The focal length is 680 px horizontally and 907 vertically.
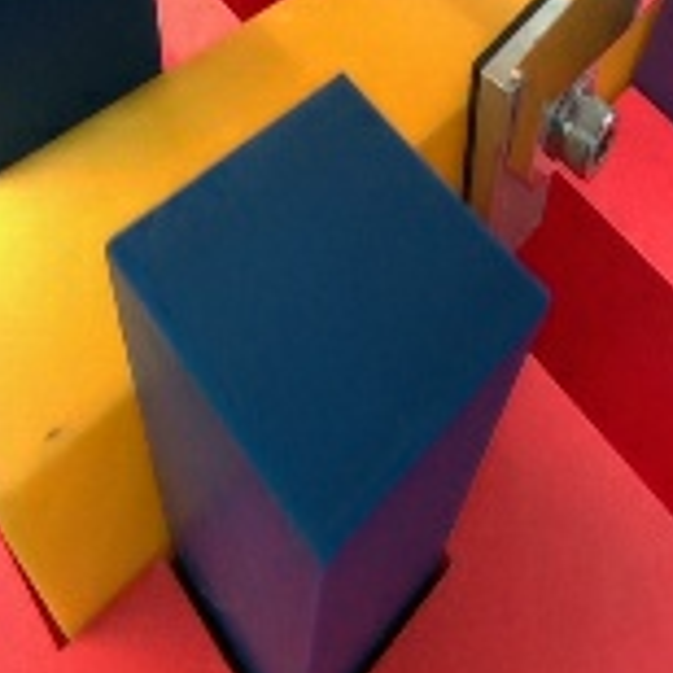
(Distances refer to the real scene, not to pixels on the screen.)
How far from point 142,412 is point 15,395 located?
1.4cm

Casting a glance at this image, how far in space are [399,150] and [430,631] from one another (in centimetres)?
6.0

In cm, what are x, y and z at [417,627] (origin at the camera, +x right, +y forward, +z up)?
(1.3, 10.5, -3.3)

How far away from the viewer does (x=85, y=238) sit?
0.094m

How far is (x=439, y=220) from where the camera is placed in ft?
0.220

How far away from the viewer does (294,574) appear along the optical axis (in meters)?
0.060

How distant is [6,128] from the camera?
0.327 ft

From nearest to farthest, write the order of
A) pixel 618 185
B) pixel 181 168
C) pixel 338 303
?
pixel 338 303 < pixel 181 168 < pixel 618 185

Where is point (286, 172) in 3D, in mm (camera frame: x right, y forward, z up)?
(-5, 69, 12)

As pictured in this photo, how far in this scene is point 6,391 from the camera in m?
0.082

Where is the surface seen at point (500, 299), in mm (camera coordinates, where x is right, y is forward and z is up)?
(15, 63, 3)

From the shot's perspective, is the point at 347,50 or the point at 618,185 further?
the point at 618,185

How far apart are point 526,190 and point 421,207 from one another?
63 millimetres

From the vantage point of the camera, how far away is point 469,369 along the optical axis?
6.0 cm

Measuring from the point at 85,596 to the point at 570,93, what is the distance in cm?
9.3

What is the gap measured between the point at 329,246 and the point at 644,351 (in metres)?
0.112

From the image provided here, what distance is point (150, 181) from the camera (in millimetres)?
99

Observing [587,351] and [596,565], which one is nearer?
[596,565]

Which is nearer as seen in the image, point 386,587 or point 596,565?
point 386,587

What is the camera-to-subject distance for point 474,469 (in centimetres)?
8.0

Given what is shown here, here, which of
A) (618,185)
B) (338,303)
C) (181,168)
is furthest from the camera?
(618,185)

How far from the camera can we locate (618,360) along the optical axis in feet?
0.522

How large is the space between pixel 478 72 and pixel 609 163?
5.8 centimetres
